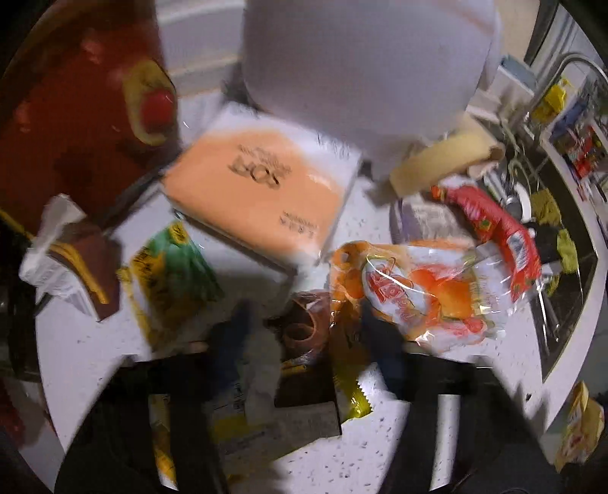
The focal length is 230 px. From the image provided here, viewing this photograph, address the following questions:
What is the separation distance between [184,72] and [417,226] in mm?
320

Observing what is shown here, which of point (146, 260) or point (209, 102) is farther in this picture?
point (209, 102)

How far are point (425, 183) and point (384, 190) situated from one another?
50mm

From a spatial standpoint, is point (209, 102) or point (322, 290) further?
point (209, 102)

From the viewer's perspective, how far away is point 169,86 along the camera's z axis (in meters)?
0.114

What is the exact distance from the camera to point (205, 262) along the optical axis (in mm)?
140

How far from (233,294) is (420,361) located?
0.370 ft

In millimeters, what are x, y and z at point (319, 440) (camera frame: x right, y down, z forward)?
(8, 119, 107)

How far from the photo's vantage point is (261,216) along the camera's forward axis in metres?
0.121

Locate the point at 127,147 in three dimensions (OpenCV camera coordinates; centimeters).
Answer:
(-11.4, -6.4, 10.7)

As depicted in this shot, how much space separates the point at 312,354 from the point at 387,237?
103 millimetres

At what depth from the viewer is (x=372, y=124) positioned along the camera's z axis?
0.431 ft

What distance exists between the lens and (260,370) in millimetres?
111

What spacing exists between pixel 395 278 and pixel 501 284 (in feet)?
0.299

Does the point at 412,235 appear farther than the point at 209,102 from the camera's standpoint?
No

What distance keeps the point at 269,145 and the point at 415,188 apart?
4.19 inches

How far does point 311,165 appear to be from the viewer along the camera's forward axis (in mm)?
133

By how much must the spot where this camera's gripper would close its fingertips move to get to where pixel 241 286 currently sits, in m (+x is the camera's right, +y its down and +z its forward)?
(-0.041, -0.010, 0.013)

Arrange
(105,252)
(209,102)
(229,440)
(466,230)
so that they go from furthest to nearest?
(209,102), (466,230), (105,252), (229,440)

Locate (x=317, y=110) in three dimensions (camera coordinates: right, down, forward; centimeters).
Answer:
(0.8, -8.9, 13.4)

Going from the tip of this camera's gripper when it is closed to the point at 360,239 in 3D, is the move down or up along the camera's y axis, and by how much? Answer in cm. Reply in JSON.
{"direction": "up", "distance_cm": 4.0}

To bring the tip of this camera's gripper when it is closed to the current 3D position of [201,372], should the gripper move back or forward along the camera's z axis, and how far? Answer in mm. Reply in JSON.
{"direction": "back", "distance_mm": 68}

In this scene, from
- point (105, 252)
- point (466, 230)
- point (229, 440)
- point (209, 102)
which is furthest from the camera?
point (209, 102)

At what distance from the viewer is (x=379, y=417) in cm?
11.6

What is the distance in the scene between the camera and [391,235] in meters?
0.172

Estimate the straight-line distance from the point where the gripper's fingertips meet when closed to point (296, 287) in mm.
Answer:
20

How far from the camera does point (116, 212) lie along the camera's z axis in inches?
5.56
